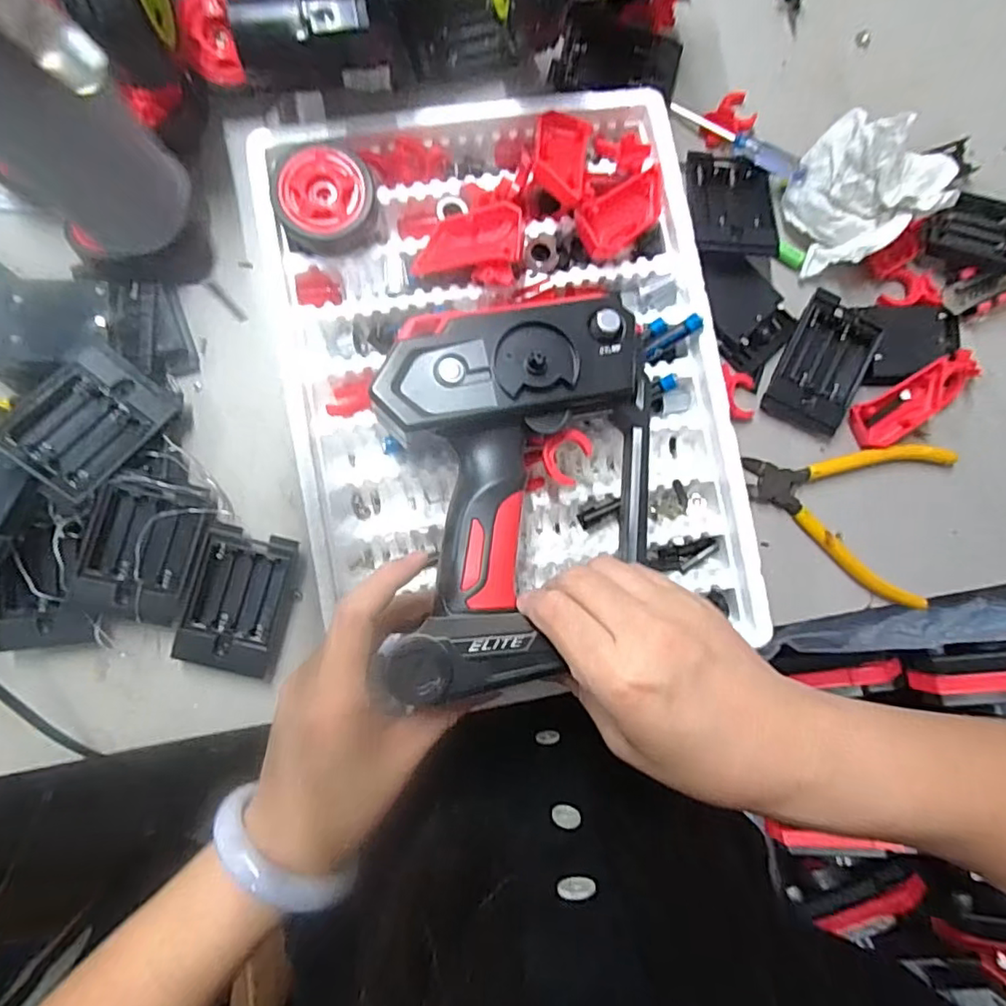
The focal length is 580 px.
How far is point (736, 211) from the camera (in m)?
0.374
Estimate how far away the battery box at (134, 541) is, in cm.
33.5
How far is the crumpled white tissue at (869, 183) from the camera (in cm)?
36.9
